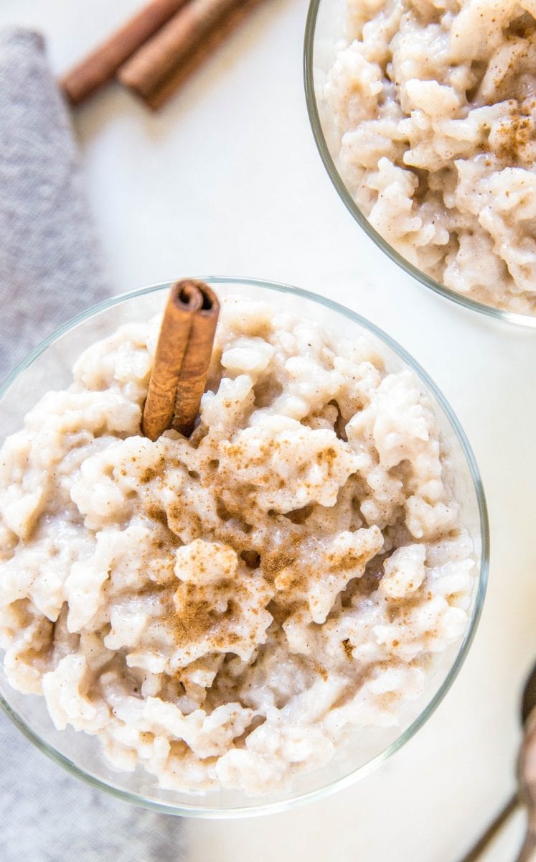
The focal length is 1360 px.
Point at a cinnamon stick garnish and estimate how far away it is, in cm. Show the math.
Pixel: (181, 358)
Edge pixels: (157, 438), (198, 283)
Size in the image = √((198 - 157)² + (438 - 283)²) = 160 px
Real size ≈ 3.1 cm
Depth = focal length × real size / size in the image = 1360 × 3.1 / 160 = 26.4 cm
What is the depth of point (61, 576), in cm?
27.5
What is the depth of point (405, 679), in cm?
27.2
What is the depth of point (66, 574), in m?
0.275
